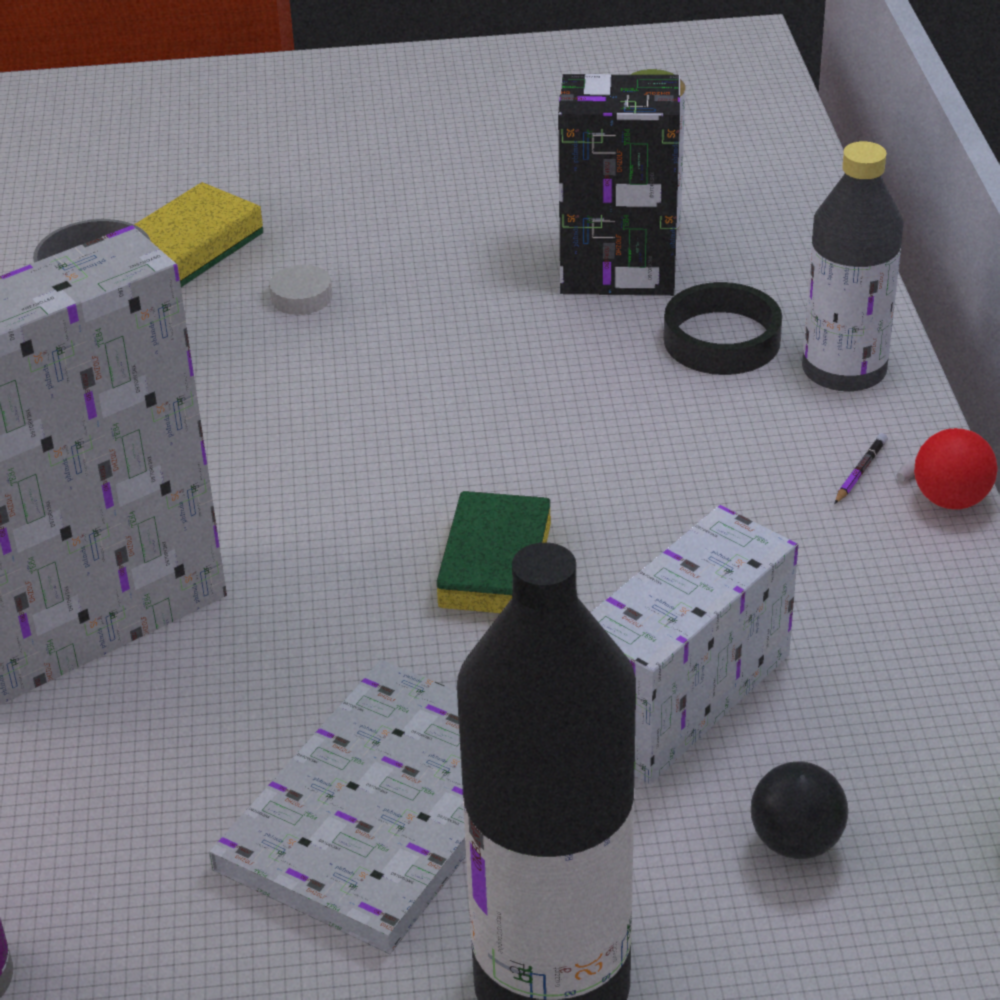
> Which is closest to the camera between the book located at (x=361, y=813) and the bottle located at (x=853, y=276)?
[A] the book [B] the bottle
A
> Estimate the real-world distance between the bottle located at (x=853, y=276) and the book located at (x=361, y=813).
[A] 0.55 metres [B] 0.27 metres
A
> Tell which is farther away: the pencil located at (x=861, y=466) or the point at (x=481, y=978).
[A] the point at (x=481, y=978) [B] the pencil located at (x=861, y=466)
B
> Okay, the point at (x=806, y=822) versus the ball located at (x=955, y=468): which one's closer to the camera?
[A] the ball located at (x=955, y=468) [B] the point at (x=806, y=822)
B
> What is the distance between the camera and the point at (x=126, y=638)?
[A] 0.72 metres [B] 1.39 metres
B
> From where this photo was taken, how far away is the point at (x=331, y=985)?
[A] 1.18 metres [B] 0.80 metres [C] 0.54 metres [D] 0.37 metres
A
